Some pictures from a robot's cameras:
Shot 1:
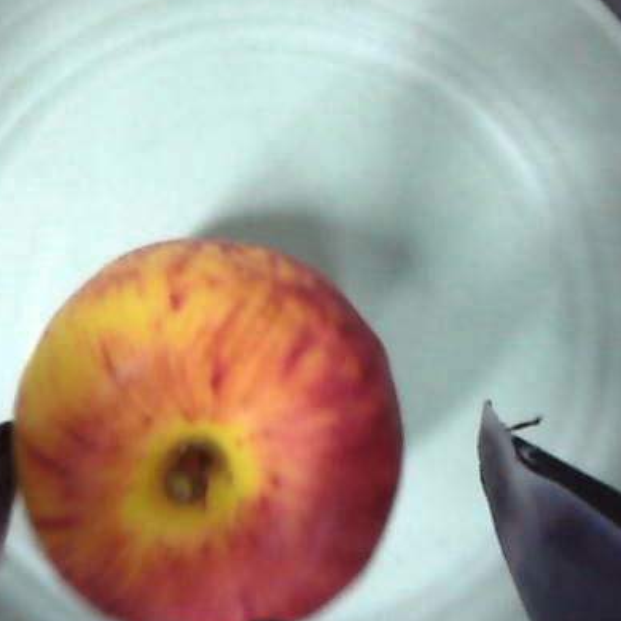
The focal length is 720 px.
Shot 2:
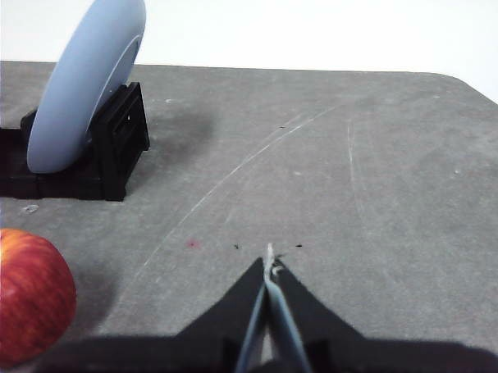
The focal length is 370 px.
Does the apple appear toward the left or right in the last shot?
left
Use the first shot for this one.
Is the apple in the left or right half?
left
